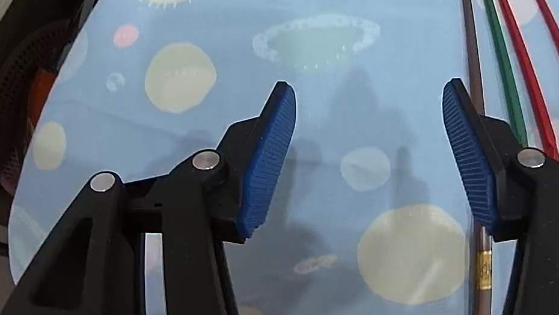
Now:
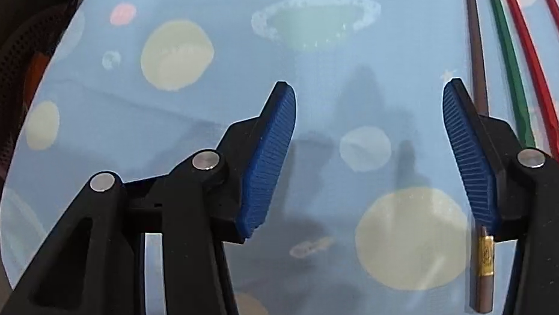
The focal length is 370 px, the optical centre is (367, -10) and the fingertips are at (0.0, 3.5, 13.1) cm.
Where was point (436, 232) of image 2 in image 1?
[435, 248]
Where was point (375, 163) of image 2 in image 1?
[374, 182]
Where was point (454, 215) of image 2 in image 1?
[452, 232]
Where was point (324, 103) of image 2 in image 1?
[325, 124]
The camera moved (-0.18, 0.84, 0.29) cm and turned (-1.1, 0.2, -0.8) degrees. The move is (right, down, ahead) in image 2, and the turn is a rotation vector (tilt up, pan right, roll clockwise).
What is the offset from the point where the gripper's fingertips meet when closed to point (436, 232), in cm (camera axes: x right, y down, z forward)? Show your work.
Match in image 1: (435, 248)
Lens distortion: too large to triangulate
Depth by eye ≈ 14.1 cm
Right of the camera ≈ 3.2 cm
Down from the camera ≈ 11.1 cm
Offset = (right, down, depth) - fingertips = (3.2, 11.1, 14.1) - (0.0, 3.5, 13.1) = (3.2, 7.6, 1.0) cm
If I closed now, would that point be between the fingertips? no
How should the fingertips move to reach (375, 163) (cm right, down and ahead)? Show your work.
Match in image 1: (374, 182)
Lens distortion: too large to triangulate
Depth by eye ≈ 16.3 cm
Right of the camera ≈ 0.4 cm
Down from the camera ≈ 8.2 cm
Offset = (right, down, depth) - fingertips = (0.4, 8.2, 16.3) - (0.0, 3.5, 13.1) = (0.4, 4.7, 3.2) cm
If I closed now, would that point be between the fingertips? no
